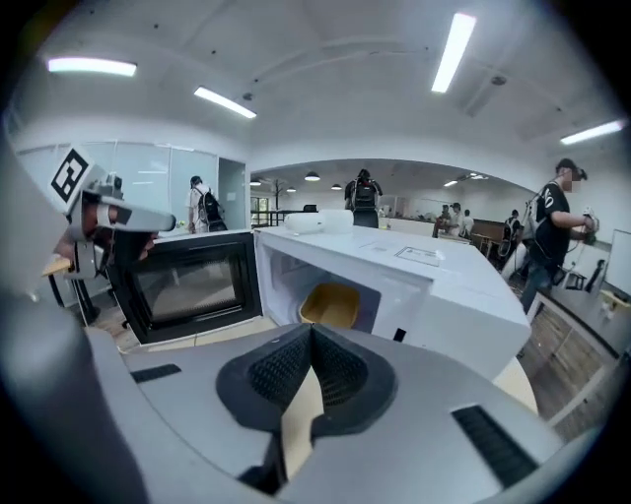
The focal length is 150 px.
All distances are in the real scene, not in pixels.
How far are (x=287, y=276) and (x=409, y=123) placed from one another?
12.018ft

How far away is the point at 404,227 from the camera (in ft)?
8.814

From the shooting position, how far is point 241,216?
4140mm

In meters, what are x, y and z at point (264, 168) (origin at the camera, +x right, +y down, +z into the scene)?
(-1.335, -2.216, 3.654)

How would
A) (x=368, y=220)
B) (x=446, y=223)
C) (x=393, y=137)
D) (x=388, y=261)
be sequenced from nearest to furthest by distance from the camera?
(x=388, y=261), (x=368, y=220), (x=393, y=137), (x=446, y=223)

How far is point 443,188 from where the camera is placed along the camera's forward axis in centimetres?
348.6

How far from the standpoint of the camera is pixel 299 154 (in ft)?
10.425

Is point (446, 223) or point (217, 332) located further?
point (446, 223)

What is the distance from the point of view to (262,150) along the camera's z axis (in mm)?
3541

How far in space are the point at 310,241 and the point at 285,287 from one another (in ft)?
0.861

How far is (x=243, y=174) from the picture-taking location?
12.481ft

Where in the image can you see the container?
(331, 303)

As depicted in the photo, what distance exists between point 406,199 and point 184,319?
17.153ft

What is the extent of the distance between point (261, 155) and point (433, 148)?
13.421 ft

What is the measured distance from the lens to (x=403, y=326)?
131 millimetres

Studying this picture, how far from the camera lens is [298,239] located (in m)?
0.231

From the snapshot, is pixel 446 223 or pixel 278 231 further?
pixel 446 223

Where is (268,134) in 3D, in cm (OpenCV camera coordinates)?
(-122.1, -313.7, 334.4)
